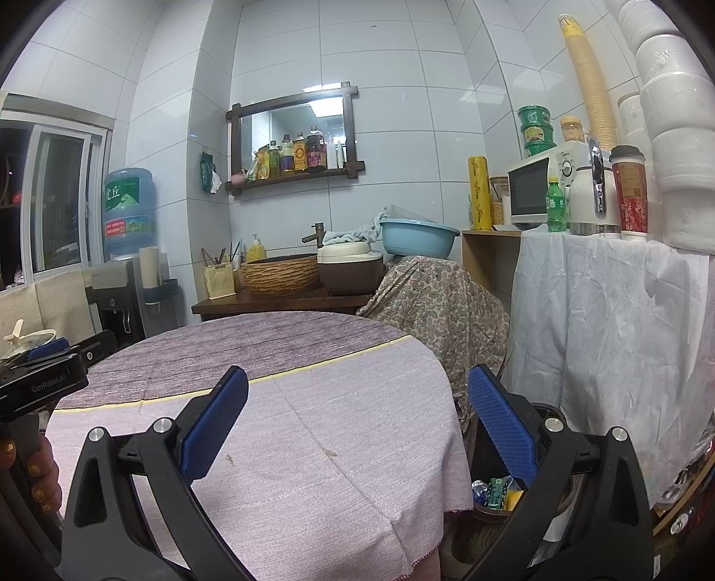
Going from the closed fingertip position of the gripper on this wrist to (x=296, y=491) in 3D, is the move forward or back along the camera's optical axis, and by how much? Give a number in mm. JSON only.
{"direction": "forward", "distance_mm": 76}

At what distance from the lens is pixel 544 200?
71.7 centimetres

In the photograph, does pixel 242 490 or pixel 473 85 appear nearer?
pixel 242 490

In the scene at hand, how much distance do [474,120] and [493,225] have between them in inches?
29.42

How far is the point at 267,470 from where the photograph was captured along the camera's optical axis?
23.2 cm

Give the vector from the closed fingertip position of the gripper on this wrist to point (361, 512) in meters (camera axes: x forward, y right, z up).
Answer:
(0.052, 0.001, -0.157)

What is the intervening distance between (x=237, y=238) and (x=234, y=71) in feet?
3.714

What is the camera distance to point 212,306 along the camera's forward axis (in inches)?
41.29

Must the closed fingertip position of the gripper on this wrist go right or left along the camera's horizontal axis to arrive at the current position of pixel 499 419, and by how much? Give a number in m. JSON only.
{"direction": "right", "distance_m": 0.047}

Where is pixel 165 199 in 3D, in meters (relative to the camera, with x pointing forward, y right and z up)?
(1.008, -0.900, 0.416)

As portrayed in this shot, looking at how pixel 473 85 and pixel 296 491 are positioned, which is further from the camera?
pixel 473 85

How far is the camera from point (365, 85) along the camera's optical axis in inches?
48.40

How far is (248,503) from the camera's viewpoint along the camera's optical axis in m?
0.185

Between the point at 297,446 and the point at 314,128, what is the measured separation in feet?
4.614

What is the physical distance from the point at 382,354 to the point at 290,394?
19.1cm

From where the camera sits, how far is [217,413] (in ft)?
0.247

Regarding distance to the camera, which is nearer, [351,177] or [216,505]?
[216,505]

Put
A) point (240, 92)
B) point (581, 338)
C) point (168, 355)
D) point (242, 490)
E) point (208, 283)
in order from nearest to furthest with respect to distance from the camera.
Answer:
point (242, 490)
point (581, 338)
point (168, 355)
point (208, 283)
point (240, 92)

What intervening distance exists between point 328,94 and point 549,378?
157.7cm

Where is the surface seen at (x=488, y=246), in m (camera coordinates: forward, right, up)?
(1.343, 0.691, 0.229)

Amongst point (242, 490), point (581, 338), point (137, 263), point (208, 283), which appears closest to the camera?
point (242, 490)

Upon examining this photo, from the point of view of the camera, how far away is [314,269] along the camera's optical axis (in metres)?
1.101

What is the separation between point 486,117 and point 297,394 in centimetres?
154.2

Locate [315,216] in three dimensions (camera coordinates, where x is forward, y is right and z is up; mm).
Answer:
(1398, -223, 382)

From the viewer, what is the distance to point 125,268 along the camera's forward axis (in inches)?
31.07

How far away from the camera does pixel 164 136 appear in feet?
3.075

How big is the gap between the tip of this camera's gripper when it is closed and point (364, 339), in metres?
0.451
